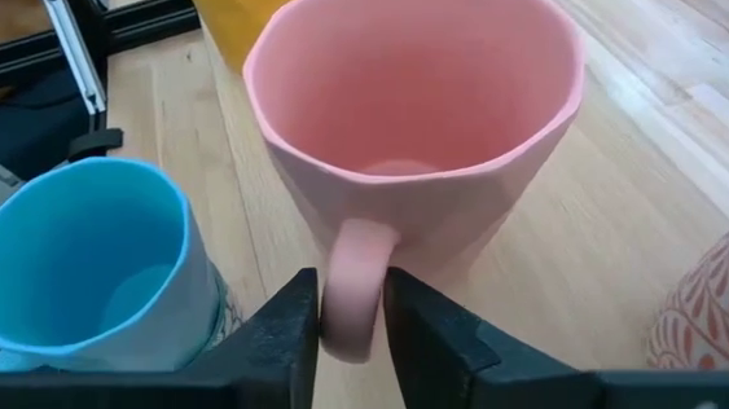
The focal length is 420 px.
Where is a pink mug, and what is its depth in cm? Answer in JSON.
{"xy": [414, 70], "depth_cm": 15.8}
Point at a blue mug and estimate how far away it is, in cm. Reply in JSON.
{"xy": [95, 293], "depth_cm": 22.4}
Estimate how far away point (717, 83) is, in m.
0.392
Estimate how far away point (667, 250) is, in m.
0.314
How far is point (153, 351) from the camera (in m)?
0.178
